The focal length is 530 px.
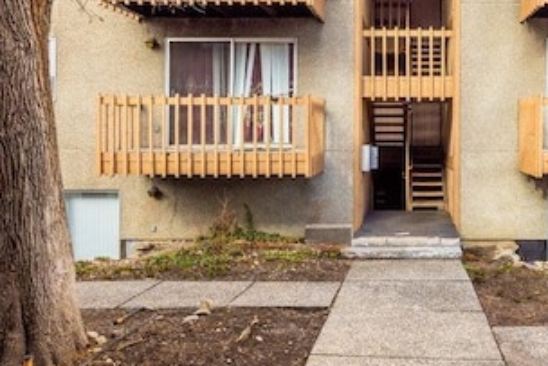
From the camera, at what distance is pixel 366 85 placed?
8.67 m

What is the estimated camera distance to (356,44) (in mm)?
8278

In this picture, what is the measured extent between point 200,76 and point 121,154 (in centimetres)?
177

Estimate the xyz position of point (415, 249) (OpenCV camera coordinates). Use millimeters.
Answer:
(2062, 952, 7590)

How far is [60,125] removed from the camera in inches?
363

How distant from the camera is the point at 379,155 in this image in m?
12.2

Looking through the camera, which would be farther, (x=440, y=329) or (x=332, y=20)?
(x=332, y=20)

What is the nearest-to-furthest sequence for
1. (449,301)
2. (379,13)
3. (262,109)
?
(449,301) < (262,109) < (379,13)

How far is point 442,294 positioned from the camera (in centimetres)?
563

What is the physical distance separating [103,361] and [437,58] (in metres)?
7.79

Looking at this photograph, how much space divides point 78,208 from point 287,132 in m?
3.91

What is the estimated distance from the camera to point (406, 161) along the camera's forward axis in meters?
11.5

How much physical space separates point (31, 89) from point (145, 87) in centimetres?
499

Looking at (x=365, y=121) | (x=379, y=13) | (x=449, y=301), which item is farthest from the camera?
(x=379, y=13)

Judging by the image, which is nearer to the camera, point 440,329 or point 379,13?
point 440,329

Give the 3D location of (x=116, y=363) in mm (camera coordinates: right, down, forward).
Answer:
(-1061, 1238, 4221)

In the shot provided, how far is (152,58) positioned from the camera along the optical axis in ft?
29.0

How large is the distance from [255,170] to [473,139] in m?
3.50

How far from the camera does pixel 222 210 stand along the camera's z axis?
8.83m

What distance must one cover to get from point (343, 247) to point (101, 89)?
464 centimetres

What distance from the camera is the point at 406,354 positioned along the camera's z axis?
4.10m

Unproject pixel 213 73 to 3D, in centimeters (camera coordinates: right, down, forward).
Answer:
(-93, -180, 871)

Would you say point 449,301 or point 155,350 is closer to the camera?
point 155,350
